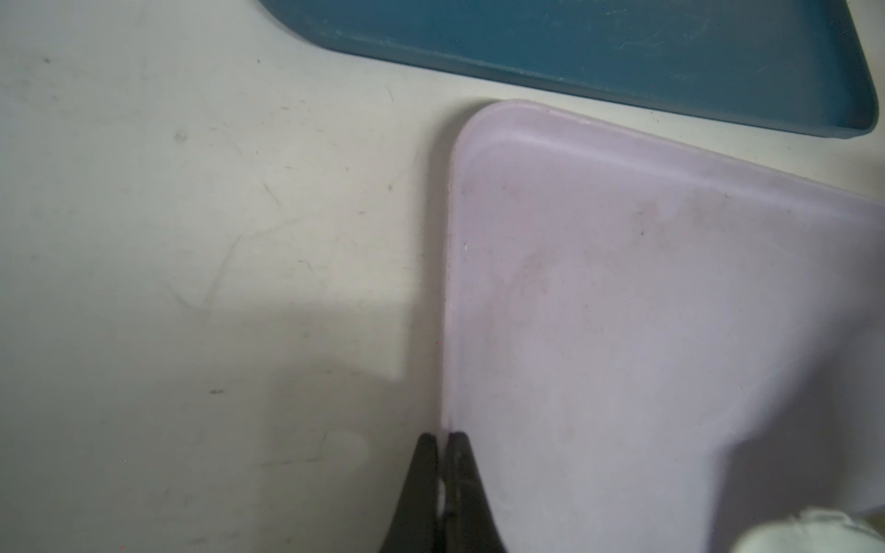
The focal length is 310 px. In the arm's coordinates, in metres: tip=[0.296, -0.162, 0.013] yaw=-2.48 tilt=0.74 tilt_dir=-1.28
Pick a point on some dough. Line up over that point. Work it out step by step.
Dough: pixel (805, 526)
Going straight down, the gripper lands at: (435, 443)
Gap right in the image ~ 0.147 m
Gap up in the image ~ -0.038 m
Image right, in the arm's axes = (cos(yaw), sin(yaw)) = (cos(-2.48), sin(-2.48)) = (-0.789, -0.614)
Image up, in the arm's axes = (-sin(yaw), cos(yaw)) = (0.614, -0.789)
Move = gap right * image right + gap up * image up = 0.147 * (-0.789, -0.614) + (-0.038) * (0.614, -0.789) = (-0.139, -0.060) m
Target = tip + move = (0.296, -0.162) + (-0.139, -0.060) = (0.157, -0.222) m
Length of the move = sqrt((-0.139)**2 + (-0.060)**2) = 0.151 m
Lined up before moving (within 0.02 m)? 0.151 >= 0.02, so no
